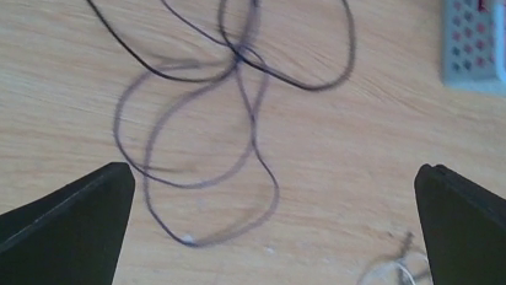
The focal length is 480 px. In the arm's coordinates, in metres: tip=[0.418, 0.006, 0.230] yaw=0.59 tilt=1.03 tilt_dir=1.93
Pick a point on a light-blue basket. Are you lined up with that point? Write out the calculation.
Light-blue basket: pixel (475, 33)
Going straight down, the gripper lands at: (153, 177)
Gap right in the picture ≈ 0.263 m
Gap up in the picture ≈ 0.123 m
Picture right, in the arm's axes = (cos(yaw), sin(yaw)) = (cos(0.59), sin(0.59)) = (0.831, 0.556)
Picture up, in the arm's axes = (-sin(yaw), cos(yaw)) = (-0.556, 0.831)
Move = gap right × picture right + gap up × picture up = 0.263 × (0.831, 0.556) + 0.123 × (-0.556, 0.831) = (0.150, 0.248) m
New position = tip + move = (0.418, 0.006) + (0.150, 0.248) = (0.568, 0.254) m
Length of the move = √(0.150² + 0.248²) = 0.290 m
Lined up (within 0.02 m)? 0.290 ≥ 0.02, so no
